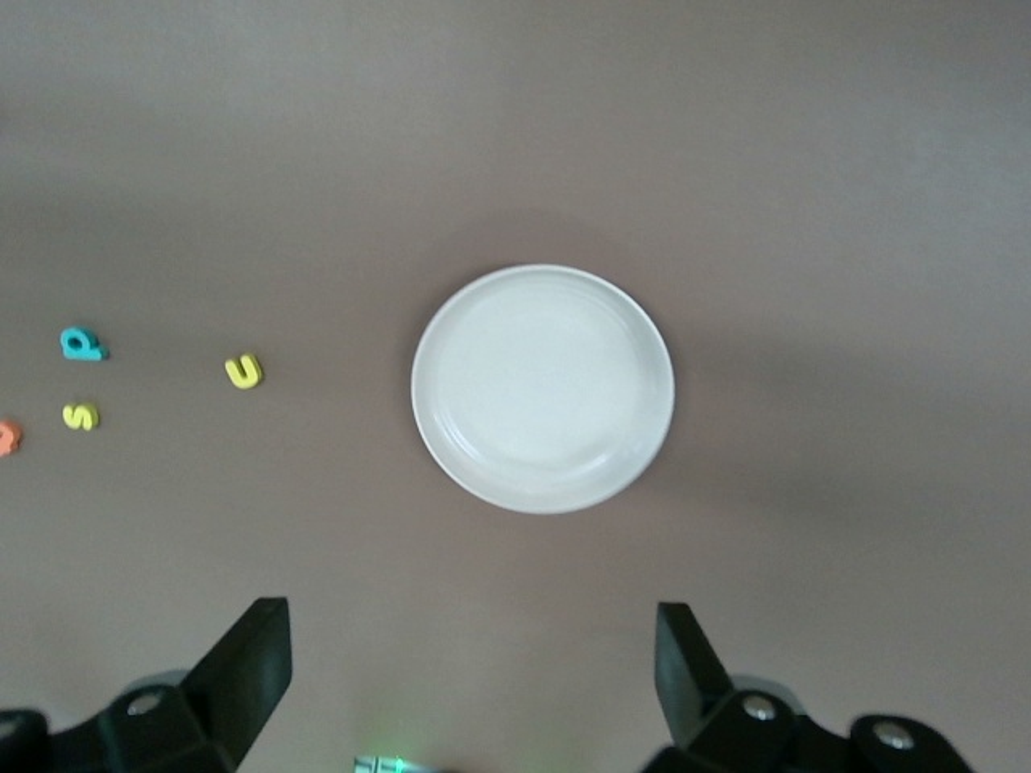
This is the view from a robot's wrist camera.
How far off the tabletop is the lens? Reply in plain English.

The camera is at 47.1 cm.

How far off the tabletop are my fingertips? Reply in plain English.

The tips are 33.7 cm up.

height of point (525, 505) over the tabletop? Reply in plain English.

Its height is 1.6 cm.

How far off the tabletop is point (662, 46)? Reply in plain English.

It's 0.0 cm up.

